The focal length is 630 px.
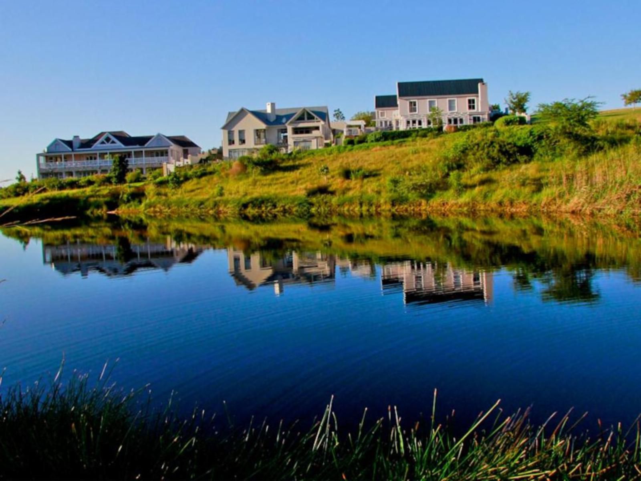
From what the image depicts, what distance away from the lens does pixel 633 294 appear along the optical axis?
46.3 ft

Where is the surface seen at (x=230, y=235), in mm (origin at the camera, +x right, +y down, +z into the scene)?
(-4571, -234, 32125)

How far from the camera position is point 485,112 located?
227ft

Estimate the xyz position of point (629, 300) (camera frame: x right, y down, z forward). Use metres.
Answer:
(6.58, 1.28, 13.46)

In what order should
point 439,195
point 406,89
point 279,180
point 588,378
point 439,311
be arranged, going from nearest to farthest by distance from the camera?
point 588,378, point 439,311, point 439,195, point 279,180, point 406,89

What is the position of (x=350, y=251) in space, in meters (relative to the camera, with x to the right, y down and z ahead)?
(1.13, 0.40, 23.83)

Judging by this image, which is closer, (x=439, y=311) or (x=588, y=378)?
(x=588, y=378)

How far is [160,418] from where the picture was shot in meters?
6.73

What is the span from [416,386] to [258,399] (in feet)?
7.17

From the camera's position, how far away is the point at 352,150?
57312 mm

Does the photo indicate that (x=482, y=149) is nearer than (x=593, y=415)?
No

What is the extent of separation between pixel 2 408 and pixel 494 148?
41.1 metres

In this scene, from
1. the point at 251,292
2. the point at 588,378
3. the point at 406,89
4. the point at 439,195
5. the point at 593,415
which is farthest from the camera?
the point at 406,89

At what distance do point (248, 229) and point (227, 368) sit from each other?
2584cm

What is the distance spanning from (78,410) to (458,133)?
5387 centimetres

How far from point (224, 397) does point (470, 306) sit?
6.77m

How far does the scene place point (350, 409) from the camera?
8.05 m

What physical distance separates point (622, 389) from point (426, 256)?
1308 cm

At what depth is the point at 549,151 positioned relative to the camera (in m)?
42.2

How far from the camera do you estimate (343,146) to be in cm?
5875

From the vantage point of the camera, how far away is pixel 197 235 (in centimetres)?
3369

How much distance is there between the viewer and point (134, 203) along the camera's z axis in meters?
56.4

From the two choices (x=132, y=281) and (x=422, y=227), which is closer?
(x=132, y=281)
